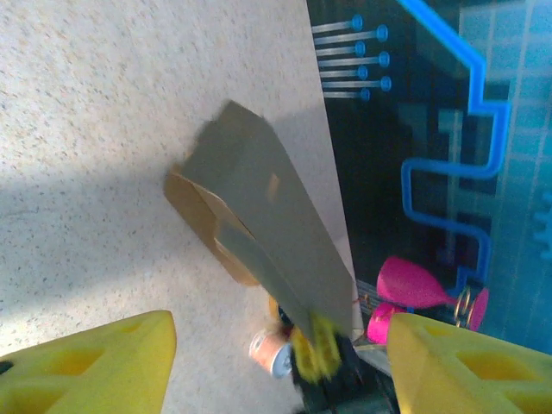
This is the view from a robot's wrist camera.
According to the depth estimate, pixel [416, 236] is 662mm from the camera.
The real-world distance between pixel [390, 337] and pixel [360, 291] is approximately 852mm.
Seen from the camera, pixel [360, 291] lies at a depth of 898mm.
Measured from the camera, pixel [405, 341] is 80mm away.
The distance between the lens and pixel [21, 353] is 68mm.
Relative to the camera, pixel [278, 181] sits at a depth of 341mm.
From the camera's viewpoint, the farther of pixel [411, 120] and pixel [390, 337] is pixel [411, 120].
